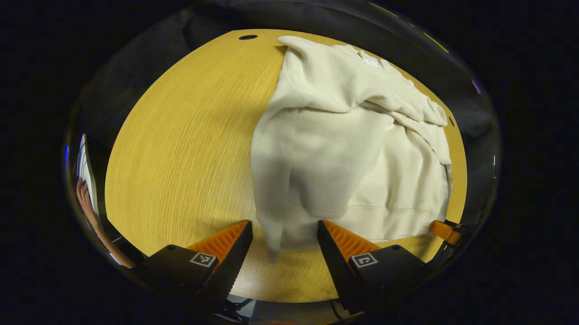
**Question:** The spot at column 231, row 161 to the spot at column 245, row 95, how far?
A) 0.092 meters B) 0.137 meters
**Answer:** A) 0.092 meters

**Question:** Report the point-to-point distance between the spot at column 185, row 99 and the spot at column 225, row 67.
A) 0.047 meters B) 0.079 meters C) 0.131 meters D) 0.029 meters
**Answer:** B) 0.079 meters

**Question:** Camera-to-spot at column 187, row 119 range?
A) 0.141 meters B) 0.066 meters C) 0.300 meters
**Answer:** A) 0.141 meters

